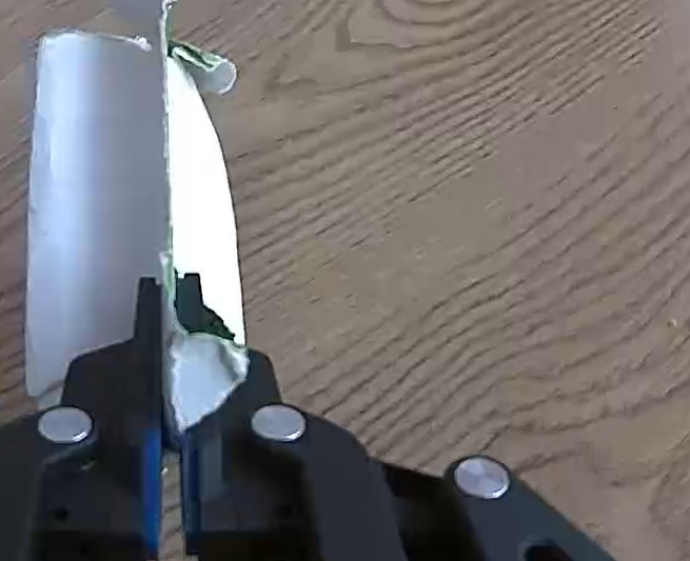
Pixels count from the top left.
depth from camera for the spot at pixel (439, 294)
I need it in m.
Depth: 0.169 m.
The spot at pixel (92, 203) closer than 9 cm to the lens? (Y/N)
N.
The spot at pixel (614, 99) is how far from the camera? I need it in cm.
Roughly 17.5 cm from the viewpoint.
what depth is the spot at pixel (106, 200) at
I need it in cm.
Somewhere near 12.5 cm.
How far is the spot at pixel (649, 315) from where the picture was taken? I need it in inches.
About 6.0 in.
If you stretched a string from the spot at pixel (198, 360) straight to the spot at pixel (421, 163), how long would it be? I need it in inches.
Looks like 4.2 in.
